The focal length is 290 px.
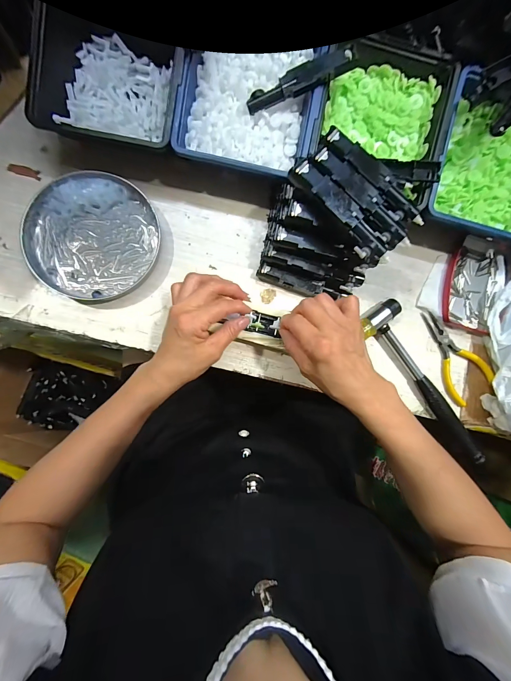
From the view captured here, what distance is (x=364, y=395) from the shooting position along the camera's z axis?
0.886 feet

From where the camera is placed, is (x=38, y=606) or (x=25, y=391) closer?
(x=38, y=606)

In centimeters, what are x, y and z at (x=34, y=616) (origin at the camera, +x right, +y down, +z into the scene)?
(-13.4, 16.8, 17.5)

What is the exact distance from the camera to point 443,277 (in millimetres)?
381

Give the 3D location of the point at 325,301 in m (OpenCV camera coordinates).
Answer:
(0.071, -0.039, 0.291)

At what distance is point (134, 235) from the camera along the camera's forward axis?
1.142ft

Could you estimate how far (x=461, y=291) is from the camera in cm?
38.3

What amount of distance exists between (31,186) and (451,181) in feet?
1.659

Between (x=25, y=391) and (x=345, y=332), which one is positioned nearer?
(x=345, y=332)

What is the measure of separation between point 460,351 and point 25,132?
59.9 centimetres

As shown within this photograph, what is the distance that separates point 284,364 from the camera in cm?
35.6

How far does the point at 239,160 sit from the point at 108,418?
0.304 meters

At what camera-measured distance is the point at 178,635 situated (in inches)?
6.01

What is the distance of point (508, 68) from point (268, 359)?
398 millimetres

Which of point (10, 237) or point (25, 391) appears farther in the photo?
point (25, 391)

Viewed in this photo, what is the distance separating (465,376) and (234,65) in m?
0.466

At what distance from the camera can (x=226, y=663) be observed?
13.7cm

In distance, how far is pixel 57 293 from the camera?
333 mm

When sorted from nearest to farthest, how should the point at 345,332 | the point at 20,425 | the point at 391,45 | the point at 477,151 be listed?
the point at 345,332 < the point at 391,45 < the point at 477,151 < the point at 20,425

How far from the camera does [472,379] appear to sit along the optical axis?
1.267ft

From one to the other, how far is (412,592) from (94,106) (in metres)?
0.537

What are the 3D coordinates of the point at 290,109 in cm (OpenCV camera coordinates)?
(4.0, -26.3, 32.8)

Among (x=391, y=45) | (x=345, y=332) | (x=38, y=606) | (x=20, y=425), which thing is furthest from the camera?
(x=20, y=425)
